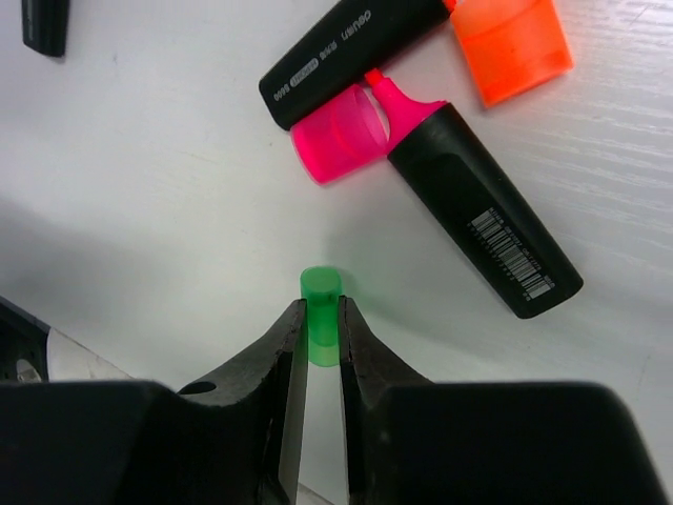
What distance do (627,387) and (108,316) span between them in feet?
0.892

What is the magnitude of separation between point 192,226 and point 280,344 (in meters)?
0.131

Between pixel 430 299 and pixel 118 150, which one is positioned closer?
pixel 430 299

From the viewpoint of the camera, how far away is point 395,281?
167mm

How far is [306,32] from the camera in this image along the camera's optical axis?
15.9 centimetres

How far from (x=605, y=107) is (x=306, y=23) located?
0.355ft

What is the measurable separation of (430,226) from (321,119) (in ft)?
0.186

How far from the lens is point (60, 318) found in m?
0.288

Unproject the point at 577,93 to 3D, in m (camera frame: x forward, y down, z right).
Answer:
(0.125, -0.049, 0.073)

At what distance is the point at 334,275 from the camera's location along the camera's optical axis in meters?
0.156

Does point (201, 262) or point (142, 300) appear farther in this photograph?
point (142, 300)

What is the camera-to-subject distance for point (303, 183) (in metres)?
0.176

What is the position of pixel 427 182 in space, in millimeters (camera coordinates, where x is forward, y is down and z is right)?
(138, -24, 30)

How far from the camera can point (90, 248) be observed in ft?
0.832

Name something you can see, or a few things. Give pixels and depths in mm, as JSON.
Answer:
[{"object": "green cap", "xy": [321, 289], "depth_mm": 147}]

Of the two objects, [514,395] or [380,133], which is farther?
[380,133]

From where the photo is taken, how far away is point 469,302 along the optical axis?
15.5 cm

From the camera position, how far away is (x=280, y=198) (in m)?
0.182
